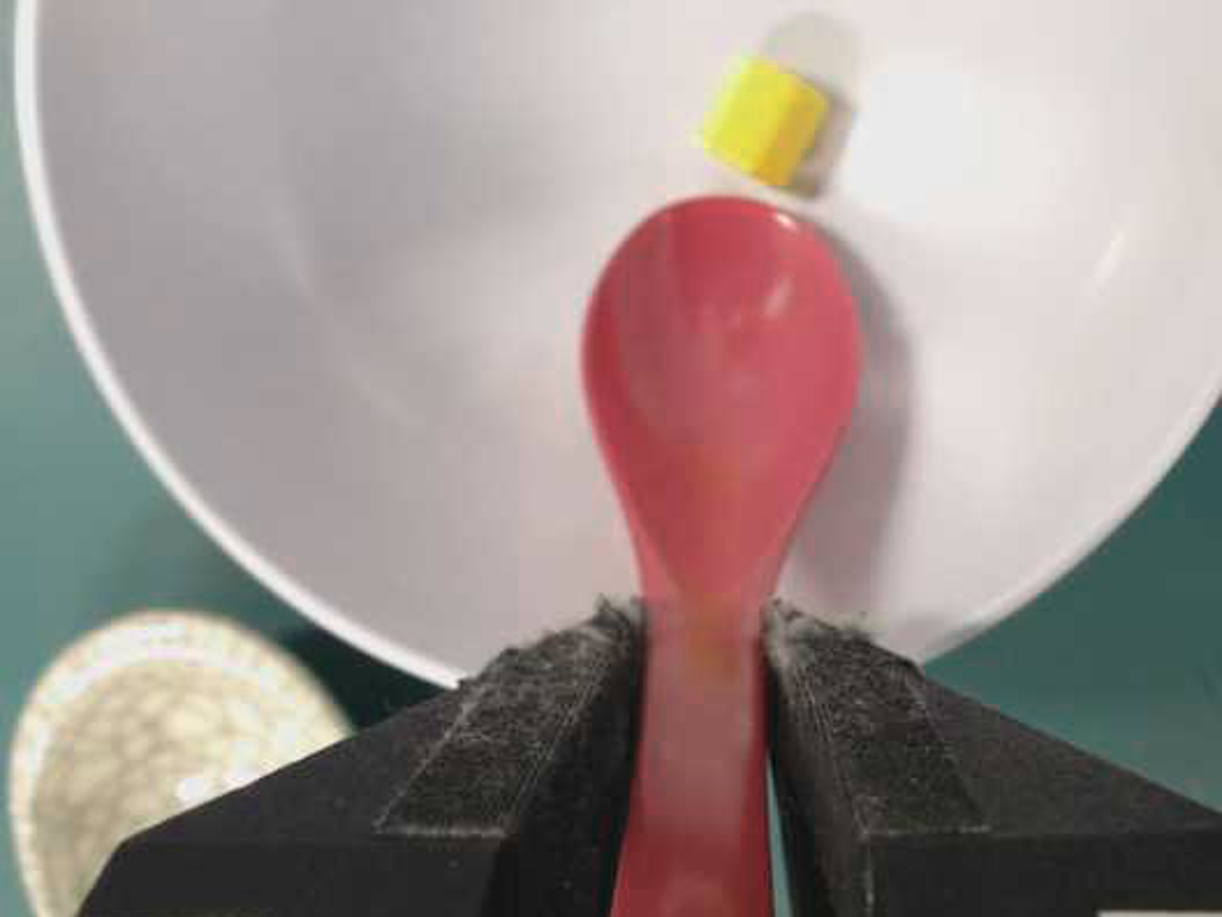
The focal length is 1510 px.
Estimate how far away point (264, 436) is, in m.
0.192
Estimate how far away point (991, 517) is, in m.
0.178
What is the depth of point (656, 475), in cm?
18.3
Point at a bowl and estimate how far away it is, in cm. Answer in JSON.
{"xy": [350, 281], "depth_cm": 20.7}
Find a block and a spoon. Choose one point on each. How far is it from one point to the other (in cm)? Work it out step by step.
Block: pixel (769, 114), depth ≈ 19.9 cm
Spoon: pixel (716, 392), depth ≈ 19.1 cm
Gap in the image plane ≈ 3.8 cm
Depth gap = 19.9 - 19.1 = 0.8 cm
Distance = √(gap in the image plane² + depth gap²) = √(3.8² + 0.8²) = 3.9 cm
